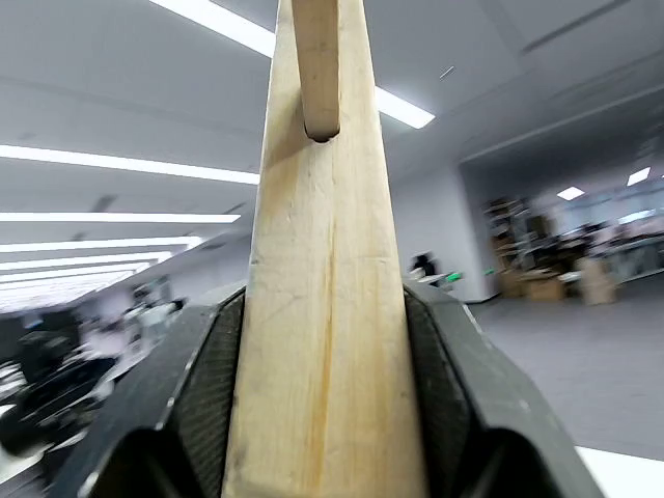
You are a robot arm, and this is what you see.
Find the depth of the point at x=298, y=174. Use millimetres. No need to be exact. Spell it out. Ninety-five millimetres
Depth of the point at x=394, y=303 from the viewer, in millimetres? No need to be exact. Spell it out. Eighty-one millimetres
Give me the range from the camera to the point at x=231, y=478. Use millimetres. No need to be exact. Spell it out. Sixty-six millimetres
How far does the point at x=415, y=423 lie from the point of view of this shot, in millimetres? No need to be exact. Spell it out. Sixty-nine millimetres
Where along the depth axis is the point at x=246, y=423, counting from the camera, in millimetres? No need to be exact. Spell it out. Seventy-one millimetres
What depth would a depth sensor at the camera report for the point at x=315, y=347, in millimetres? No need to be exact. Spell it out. Seventy-five millimetres
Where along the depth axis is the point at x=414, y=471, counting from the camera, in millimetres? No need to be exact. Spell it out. Sixty-four millimetres
